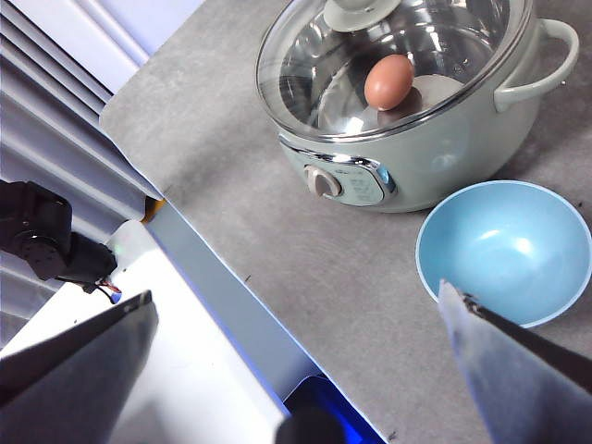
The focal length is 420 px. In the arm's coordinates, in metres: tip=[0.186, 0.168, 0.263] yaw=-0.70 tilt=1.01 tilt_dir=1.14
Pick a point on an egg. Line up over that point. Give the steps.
Egg: at (388, 82)
Going straight down, the gripper lands at: (424, 420)
Error right in the image ≈ 0.024 m (measured in the arm's xy plane; from this camera angle, the point appears left of the landing spot)
Error up in the image ≈ 0.276 m
Image right, in the arm's axes = (cos(yaw), sin(yaw)) = (cos(-0.70), sin(-0.70)) = (0.765, -0.644)
Image up, in the arm's axes = (-sin(yaw), cos(yaw)) = (0.644, 0.765)
Move = error right × image right + error up × image up = 0.024 × (0.765, -0.644) + 0.276 × (0.644, 0.765) = (0.196, 0.196) m
New position = tip + move = (0.186, 0.168) + (0.196, 0.196) = (0.382, 0.364) m
Length of the move = √(0.196² + 0.196²) = 0.277 m
Lined up to begin with (within 0.02 m)? 0.277 ≥ 0.02, so no
